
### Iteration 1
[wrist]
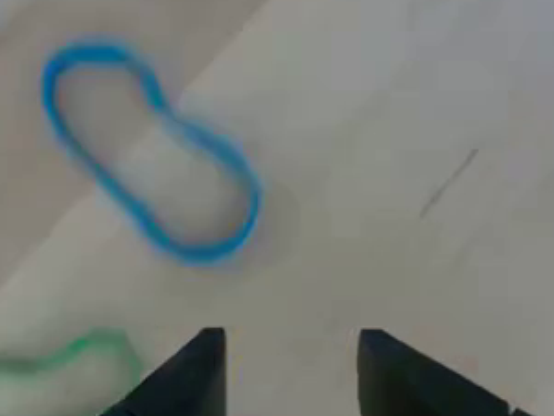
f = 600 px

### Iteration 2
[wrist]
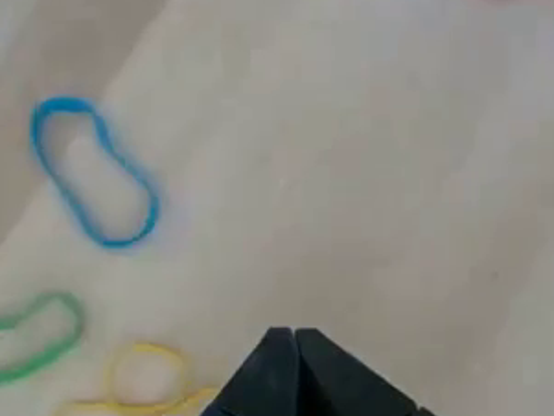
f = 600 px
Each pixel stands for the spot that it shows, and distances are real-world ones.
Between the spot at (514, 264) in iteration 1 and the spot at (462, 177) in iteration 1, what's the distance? 1.2 inches
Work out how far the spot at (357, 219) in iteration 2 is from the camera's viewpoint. 9.8 inches
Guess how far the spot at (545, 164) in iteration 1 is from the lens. 7.2 inches
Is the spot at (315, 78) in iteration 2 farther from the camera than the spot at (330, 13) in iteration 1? Yes
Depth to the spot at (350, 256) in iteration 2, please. 9.8 inches
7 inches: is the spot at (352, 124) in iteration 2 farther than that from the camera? Yes
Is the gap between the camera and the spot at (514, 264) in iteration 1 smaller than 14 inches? Yes
